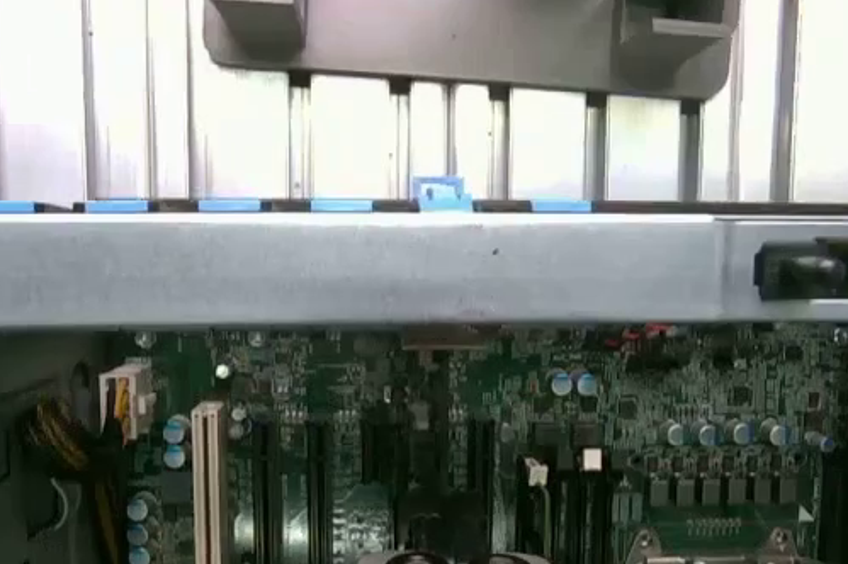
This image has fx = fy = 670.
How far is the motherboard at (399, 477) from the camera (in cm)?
26.3
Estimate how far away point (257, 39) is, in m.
0.252
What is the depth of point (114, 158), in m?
0.261
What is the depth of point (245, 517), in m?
0.255
